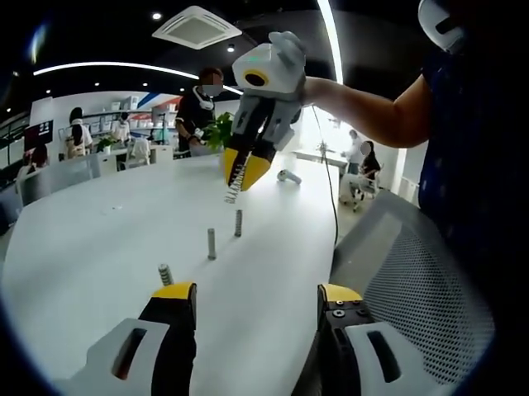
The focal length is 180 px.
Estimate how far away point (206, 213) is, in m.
0.452
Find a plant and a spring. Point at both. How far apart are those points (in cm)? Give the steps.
Plant: at (219, 129), depth ≈ 81.1 cm
Spring: at (237, 181), depth ≈ 21.5 cm
Difference across the image ≈ 39.5 cm
Depth difference = 81.1 - 21.5 = 59.6 cm
Distance = √(difference across the image² + depth difference²) = √(39.5² + 59.6²) = 71.5 cm
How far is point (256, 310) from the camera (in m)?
0.201
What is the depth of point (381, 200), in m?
0.289
